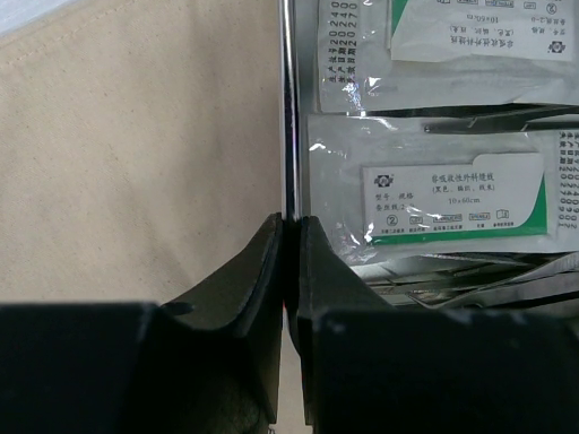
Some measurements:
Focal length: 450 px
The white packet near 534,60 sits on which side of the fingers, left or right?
right
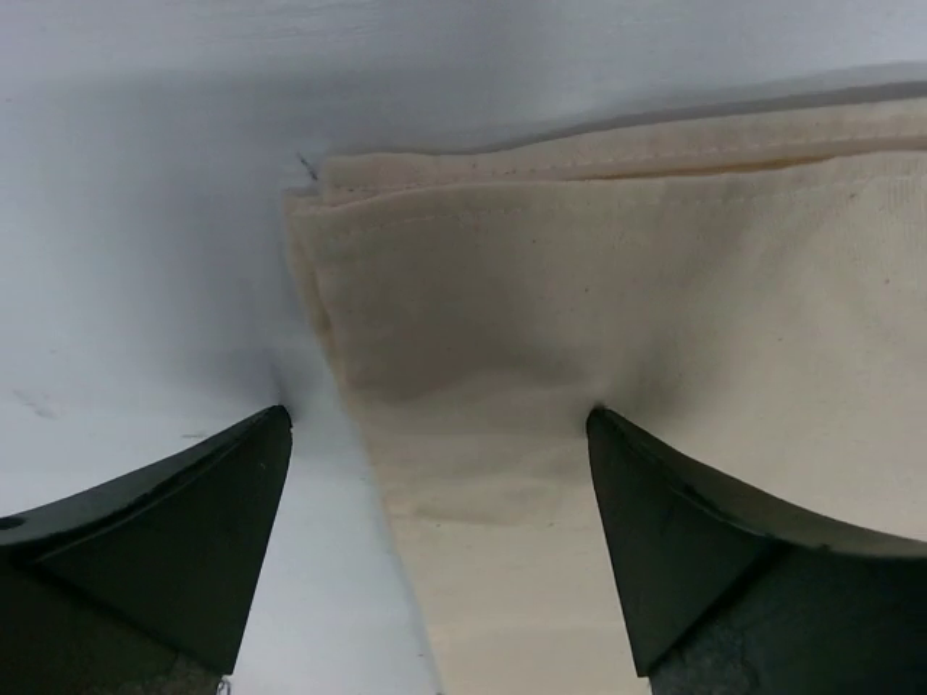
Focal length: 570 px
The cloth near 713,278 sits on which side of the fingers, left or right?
right
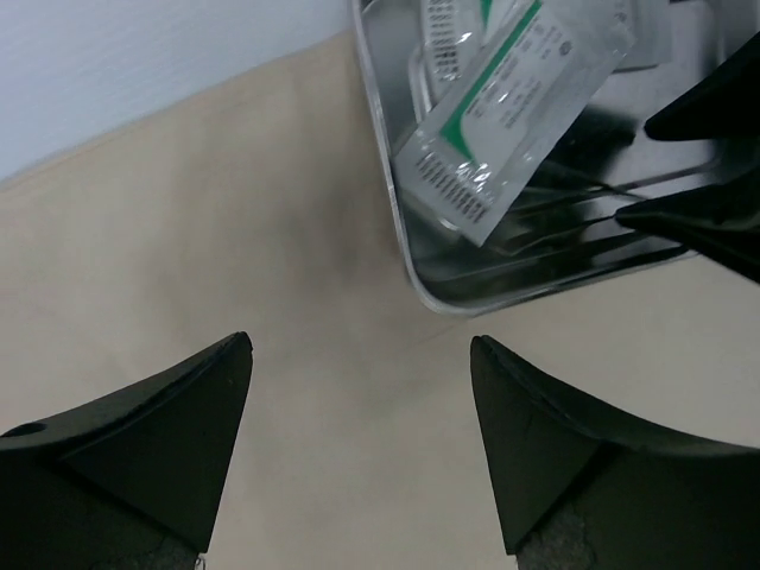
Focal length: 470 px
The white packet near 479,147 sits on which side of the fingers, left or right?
right
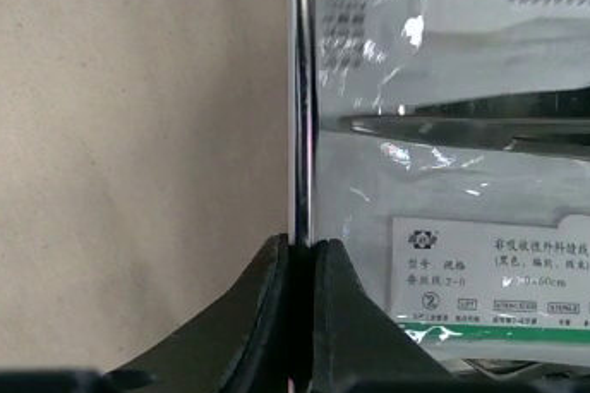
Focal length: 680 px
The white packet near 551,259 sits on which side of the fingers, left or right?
right
